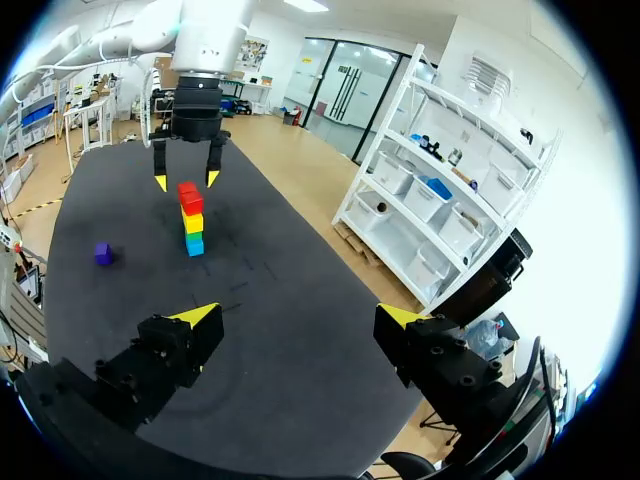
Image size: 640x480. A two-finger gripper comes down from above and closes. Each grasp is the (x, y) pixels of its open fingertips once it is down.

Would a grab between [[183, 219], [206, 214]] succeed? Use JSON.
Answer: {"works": true}

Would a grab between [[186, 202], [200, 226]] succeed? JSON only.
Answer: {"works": false, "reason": "finger_hits_object"}

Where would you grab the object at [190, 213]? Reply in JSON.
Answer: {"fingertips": [[176, 210], [203, 205]]}

